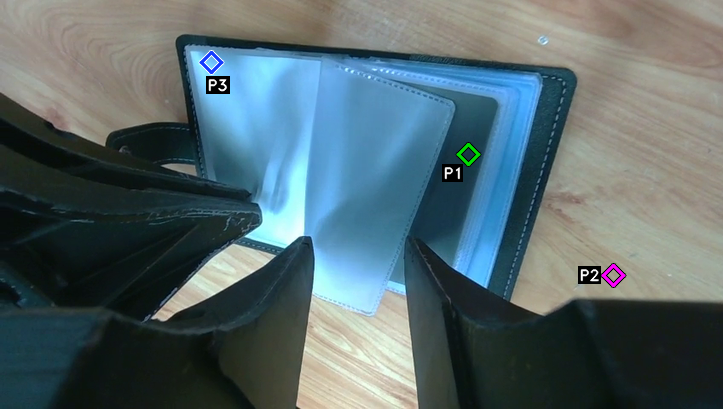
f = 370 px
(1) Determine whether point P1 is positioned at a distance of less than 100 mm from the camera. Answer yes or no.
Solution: No
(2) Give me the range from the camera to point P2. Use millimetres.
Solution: 148 mm
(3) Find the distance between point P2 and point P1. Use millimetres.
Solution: 81 mm
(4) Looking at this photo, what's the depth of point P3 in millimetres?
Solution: 146 mm
